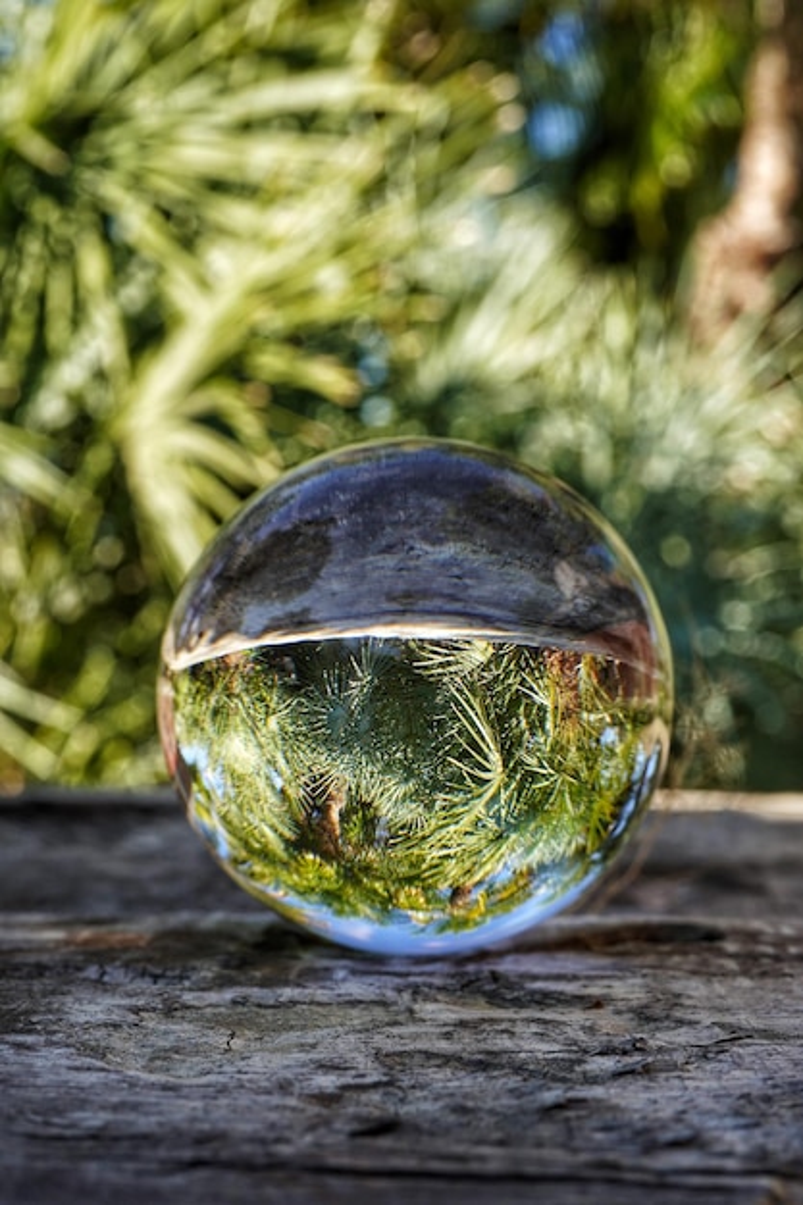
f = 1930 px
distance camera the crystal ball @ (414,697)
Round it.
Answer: 0.29 m
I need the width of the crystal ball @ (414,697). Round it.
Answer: 0.08 m
